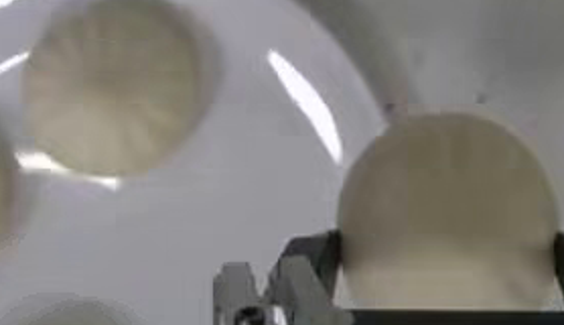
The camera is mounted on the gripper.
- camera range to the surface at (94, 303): 15.3 in
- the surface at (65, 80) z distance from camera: 14.4 in
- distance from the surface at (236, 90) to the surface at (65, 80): 3.3 in
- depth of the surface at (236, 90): 14.4 in
